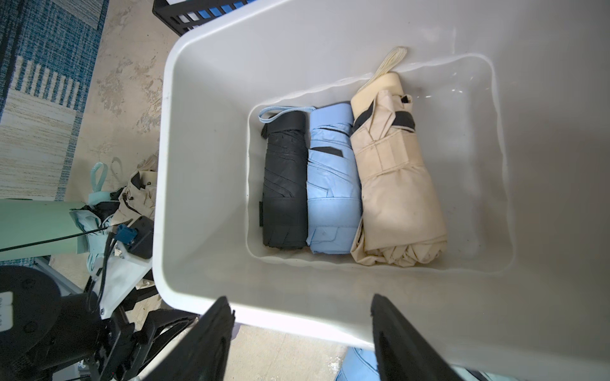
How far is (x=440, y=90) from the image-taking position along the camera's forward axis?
24.1cm

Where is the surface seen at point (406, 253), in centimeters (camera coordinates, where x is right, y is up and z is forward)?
(9.2, -5.3, 18.8)

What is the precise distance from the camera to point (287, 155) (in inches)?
10.38

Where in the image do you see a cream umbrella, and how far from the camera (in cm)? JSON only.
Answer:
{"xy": [396, 184], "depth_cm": 19.6}

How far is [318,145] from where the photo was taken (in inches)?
9.85

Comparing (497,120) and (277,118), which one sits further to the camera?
(277,118)

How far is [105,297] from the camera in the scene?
21.2 cm

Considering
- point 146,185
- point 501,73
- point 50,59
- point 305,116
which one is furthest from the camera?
point 50,59

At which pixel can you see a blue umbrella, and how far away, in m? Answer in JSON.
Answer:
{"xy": [333, 184], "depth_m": 0.231}

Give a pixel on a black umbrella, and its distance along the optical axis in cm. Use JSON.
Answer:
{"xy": [284, 184], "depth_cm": 25.8}

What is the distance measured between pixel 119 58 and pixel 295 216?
1.921 ft

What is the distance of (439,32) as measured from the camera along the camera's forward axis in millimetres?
181

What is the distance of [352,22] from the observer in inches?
6.57

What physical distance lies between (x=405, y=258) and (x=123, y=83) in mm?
642

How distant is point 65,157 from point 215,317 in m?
0.765

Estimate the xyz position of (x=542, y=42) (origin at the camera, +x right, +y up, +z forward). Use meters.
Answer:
(0.168, 0.095, 0.148)

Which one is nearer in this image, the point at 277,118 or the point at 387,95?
the point at 387,95

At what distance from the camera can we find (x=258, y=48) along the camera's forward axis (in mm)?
192

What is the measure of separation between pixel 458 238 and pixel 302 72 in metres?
0.229

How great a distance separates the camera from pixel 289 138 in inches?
10.54
